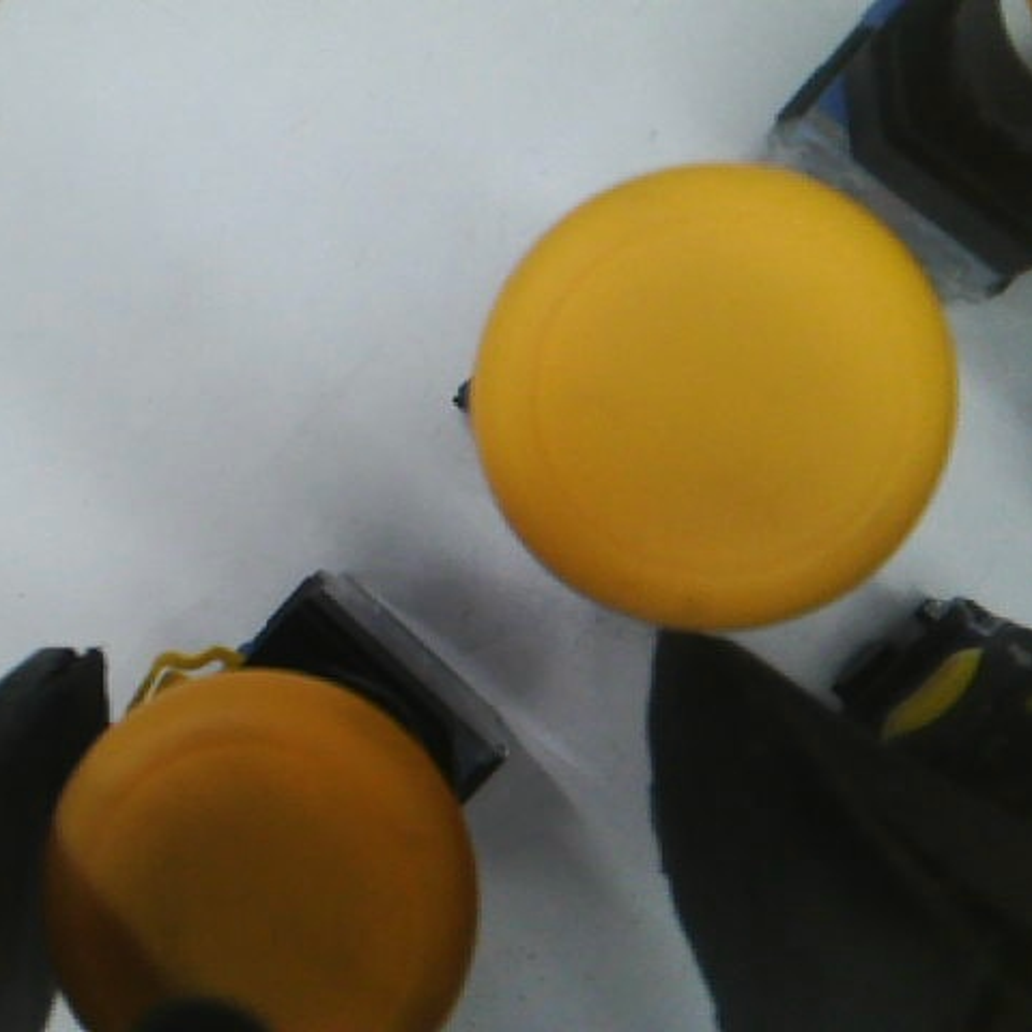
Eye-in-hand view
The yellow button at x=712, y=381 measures 3.8 cm across.
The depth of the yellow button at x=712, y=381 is 8.5 cm.
